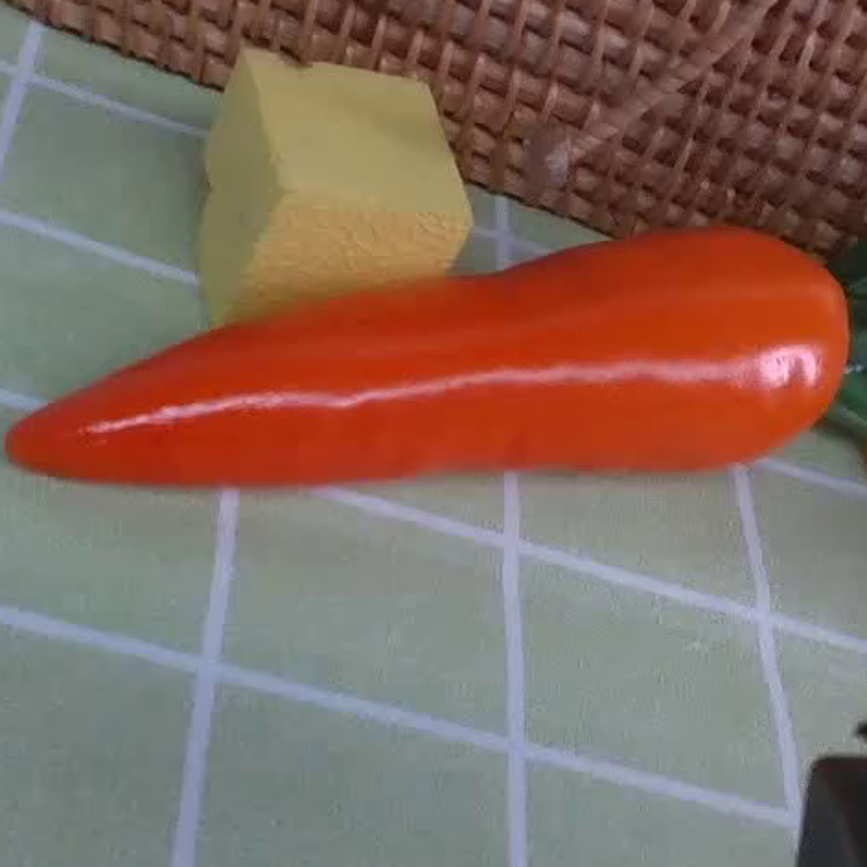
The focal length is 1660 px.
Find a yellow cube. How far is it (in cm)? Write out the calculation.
Position in the image: (335, 214)
Edge pixels: (211, 192), (444, 139)
Size in the image = √((444 − 211)² + (192 − 139)²) = 239 px
Physical size ≈ 4.0 cm
Distance = focal length × physical size ÷ size in the image = 1660 × 4.0 ÷ 239 = 27.8 cm
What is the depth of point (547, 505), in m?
0.288
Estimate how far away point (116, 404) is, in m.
0.238
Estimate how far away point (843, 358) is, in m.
0.285
